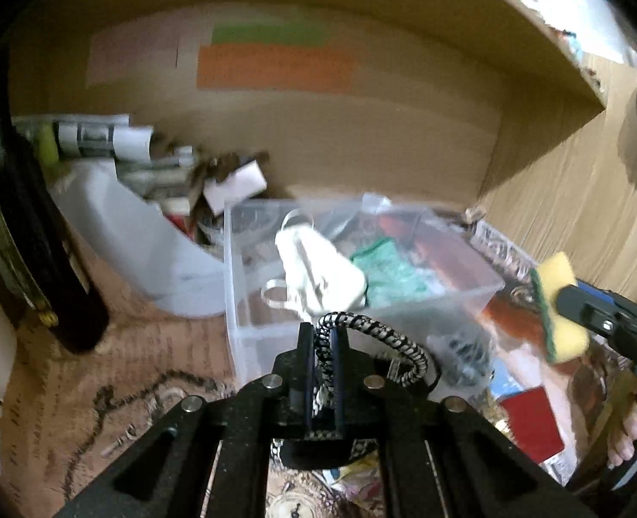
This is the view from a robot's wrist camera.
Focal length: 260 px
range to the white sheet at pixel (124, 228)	8 in
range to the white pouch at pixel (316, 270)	10 in
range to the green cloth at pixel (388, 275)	11 in
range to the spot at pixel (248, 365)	6 in
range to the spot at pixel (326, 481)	5 in
